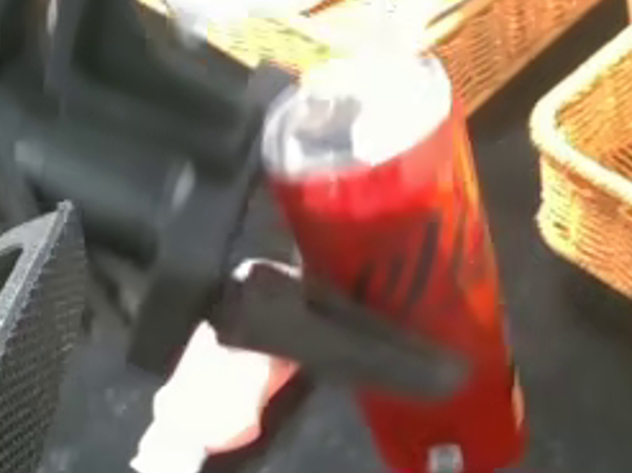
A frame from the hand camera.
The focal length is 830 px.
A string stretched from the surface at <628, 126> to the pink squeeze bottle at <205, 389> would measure 24.3 centimeters.
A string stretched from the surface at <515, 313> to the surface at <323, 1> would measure 28.4 centimeters.
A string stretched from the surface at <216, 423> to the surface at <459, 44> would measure 23.2 centimeters.
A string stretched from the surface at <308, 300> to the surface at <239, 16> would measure 32.5 centimeters.
